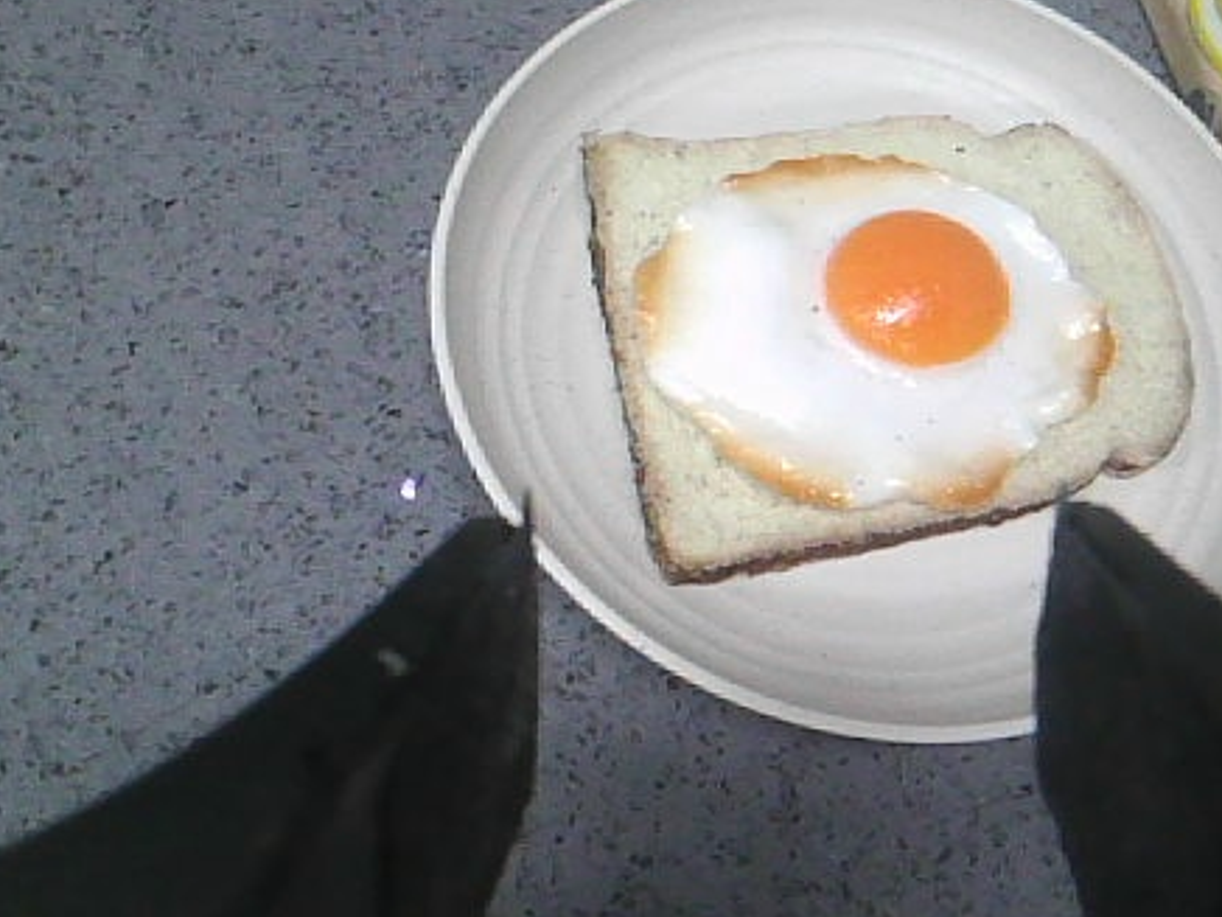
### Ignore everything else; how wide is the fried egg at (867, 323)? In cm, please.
9.0 centimeters.

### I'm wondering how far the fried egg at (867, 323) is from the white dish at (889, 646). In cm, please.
6.8 centimeters.

